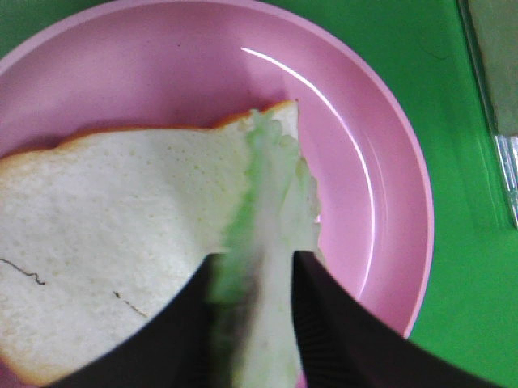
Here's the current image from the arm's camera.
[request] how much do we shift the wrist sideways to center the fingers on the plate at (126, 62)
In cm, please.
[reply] left by 5.1
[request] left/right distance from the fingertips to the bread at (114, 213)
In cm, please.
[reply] left by 5.4
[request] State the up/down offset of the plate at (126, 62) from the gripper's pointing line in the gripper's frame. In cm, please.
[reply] up by 5.8
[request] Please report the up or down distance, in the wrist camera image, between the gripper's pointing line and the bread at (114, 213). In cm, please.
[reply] up by 0.5
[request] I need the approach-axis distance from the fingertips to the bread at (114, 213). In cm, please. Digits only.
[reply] 3.7
